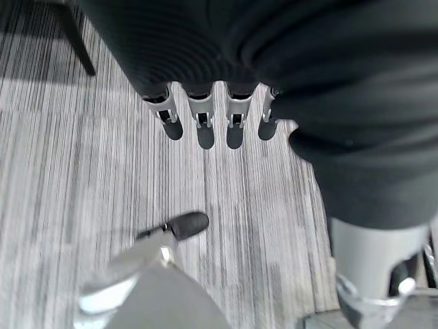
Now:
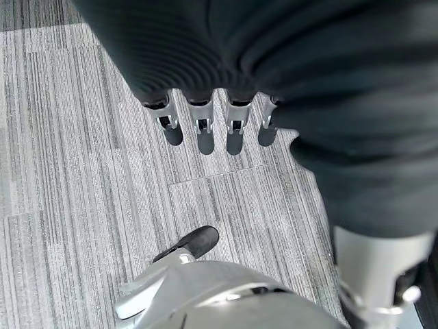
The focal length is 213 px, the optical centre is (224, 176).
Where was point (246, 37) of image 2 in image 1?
on the gripper
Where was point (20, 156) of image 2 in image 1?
out of view
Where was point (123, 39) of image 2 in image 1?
on the gripper
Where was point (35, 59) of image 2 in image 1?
out of view
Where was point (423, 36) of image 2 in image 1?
on the gripper
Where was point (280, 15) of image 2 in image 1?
on the gripper
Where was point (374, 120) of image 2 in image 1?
on the gripper
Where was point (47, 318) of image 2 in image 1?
out of view
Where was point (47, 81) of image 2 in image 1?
out of view
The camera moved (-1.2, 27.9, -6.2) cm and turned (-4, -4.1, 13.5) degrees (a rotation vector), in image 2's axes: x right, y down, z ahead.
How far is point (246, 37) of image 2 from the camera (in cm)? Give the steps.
Match in image 1: it moves with the camera, so can't triangulate
Depth by eye ≈ 5.3 cm
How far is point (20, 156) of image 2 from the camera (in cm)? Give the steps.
Match in image 1: out of view, so can't triangulate
Depth by eye ≈ 51.5 cm
